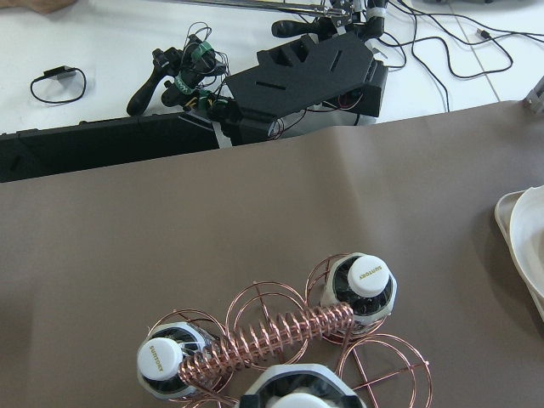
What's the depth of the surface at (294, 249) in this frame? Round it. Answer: Approximately 0.55 m.
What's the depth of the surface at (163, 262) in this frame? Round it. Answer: Approximately 0.55 m.
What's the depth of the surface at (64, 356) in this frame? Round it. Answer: Approximately 0.50 m.
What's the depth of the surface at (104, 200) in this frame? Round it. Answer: Approximately 0.60 m.
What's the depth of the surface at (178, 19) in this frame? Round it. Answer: Approximately 0.91 m.
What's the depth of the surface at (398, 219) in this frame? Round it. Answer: Approximately 0.56 m.
